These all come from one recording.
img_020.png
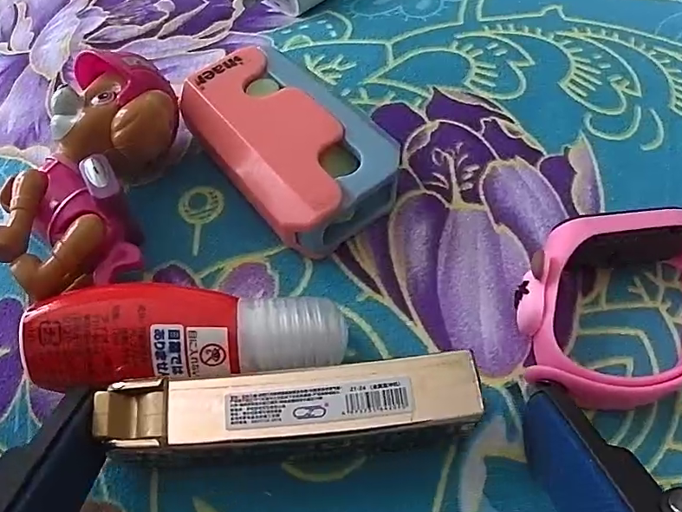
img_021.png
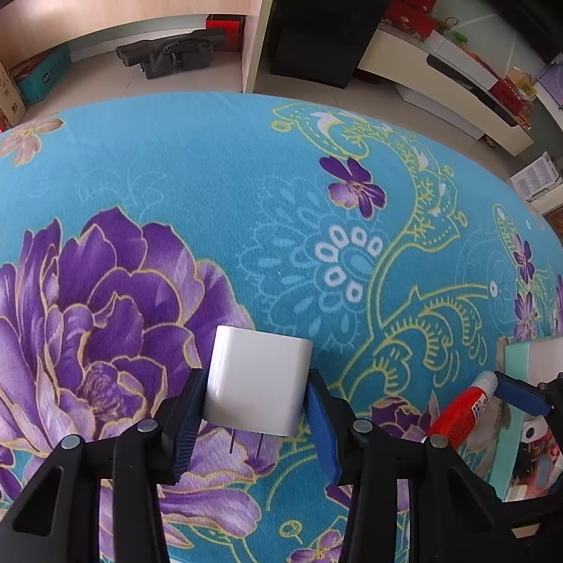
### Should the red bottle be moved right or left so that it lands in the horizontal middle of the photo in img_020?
right

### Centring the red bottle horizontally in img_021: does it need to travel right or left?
left

